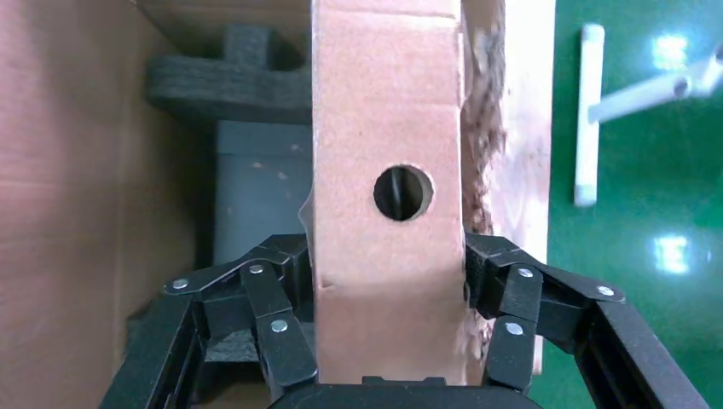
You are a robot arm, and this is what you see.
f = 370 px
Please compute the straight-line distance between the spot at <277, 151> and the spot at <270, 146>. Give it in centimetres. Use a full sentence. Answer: The spot at <277, 151> and the spot at <270, 146> sit about 0.9 centimetres from each other.
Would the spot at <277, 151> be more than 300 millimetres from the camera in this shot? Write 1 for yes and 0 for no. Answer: 1
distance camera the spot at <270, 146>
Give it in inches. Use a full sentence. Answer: The spot at <270, 146> has a depth from the camera of 16.4 inches.
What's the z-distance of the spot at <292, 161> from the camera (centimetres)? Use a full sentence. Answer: The estimated depth of the spot at <292, 161> from the camera is 42.1 centimetres.
